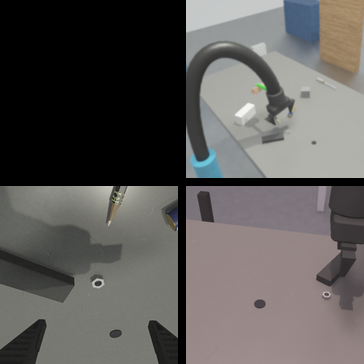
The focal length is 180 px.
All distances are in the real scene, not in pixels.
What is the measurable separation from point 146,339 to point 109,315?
9.5 cm

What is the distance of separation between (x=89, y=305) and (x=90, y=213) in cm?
11.5

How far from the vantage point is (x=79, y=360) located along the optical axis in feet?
0.991

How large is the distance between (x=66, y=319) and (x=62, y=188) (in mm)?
159

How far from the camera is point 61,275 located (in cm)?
18.3

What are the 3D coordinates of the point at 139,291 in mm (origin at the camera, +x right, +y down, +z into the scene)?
(63, 21, 217)

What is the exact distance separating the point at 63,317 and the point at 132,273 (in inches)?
4.16

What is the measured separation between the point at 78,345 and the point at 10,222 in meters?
0.203

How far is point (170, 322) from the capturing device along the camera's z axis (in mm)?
263

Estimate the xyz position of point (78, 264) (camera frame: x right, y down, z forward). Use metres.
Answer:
(-0.011, -0.011, 0.183)

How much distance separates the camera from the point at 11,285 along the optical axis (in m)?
0.172

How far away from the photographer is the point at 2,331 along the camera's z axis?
0.234 meters

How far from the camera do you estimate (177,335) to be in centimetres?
28.9

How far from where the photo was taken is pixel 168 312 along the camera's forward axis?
24.8cm

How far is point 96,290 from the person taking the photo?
20.7cm

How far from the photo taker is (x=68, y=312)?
8.91 inches

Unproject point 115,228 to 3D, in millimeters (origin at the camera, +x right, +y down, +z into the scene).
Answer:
(24, -43, 162)
